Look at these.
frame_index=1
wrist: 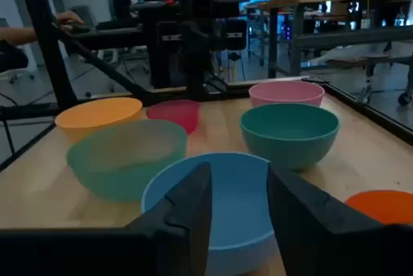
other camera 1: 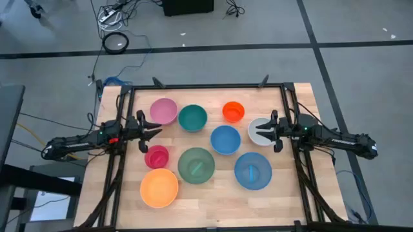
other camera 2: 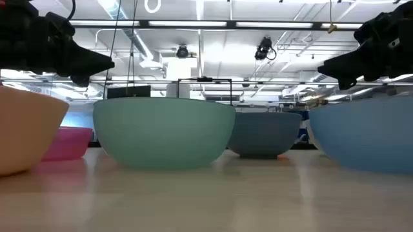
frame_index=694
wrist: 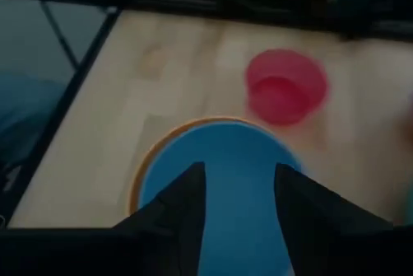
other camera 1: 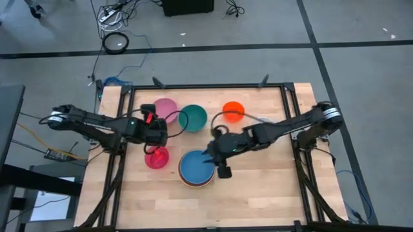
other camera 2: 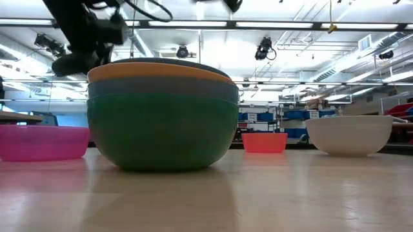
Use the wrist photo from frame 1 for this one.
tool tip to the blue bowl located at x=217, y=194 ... 0.22m
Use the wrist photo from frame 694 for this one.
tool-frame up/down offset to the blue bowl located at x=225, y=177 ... 0.09m down
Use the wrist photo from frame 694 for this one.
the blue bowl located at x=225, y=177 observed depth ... 0.29m
